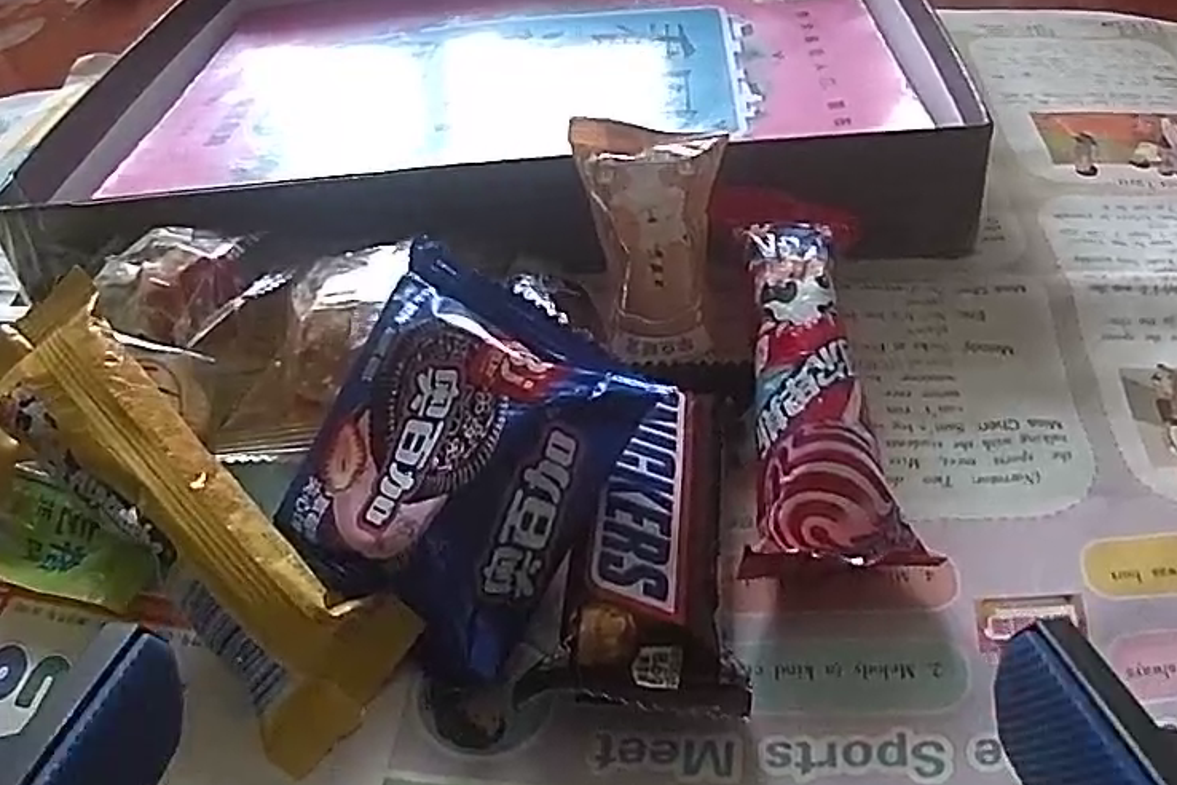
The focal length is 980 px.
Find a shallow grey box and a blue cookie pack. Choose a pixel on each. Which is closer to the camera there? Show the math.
Shallow grey box: at (908, 184), depth: about 24.5 cm
Blue cookie pack: at (464, 450), depth: about 17.9 cm
Depths: 17.9 < 24.5
Answer: blue cookie pack
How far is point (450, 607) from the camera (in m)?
0.173
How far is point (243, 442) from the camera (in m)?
0.216
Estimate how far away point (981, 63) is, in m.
0.348
